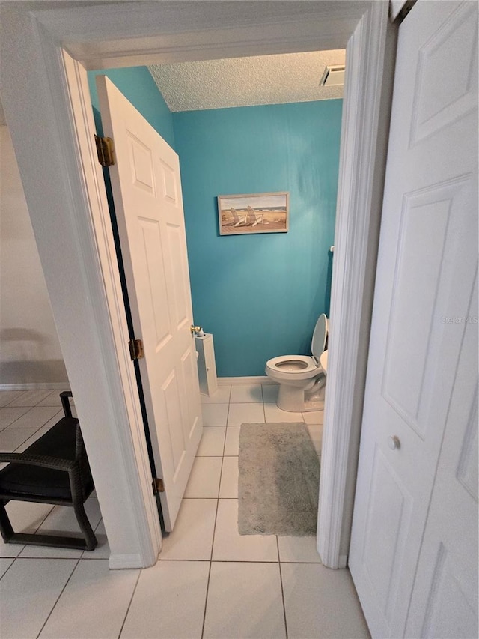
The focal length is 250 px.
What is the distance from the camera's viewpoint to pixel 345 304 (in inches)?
33.7

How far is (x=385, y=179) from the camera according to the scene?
2.48ft

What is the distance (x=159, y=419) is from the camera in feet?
3.92

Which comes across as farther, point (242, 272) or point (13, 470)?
point (242, 272)

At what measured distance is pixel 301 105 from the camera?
2100mm

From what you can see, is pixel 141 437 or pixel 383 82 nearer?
pixel 383 82

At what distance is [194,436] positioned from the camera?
1.81m

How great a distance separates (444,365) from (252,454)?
5.19 ft

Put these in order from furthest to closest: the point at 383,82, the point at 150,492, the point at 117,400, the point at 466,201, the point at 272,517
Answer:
the point at 272,517 → the point at 150,492 → the point at 117,400 → the point at 383,82 → the point at 466,201

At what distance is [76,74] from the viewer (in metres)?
0.75

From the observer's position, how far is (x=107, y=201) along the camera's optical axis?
902 millimetres

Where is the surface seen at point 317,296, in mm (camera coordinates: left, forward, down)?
(-779, 2506, -231)

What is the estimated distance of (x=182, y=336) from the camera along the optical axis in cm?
157

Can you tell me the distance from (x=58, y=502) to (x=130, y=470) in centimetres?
48

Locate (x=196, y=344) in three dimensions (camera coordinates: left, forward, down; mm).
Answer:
(418, 2441, 247)

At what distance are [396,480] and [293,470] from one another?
107 centimetres

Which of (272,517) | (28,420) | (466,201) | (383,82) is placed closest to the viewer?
(466,201)

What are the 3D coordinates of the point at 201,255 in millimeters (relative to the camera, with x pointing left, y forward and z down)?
(371, 2467, -631)

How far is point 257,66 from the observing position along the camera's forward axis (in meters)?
1.66

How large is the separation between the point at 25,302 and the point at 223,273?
206 cm

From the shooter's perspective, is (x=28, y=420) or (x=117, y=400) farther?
(x=28, y=420)

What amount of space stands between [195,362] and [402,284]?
1468 millimetres

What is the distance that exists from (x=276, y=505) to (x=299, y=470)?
294mm
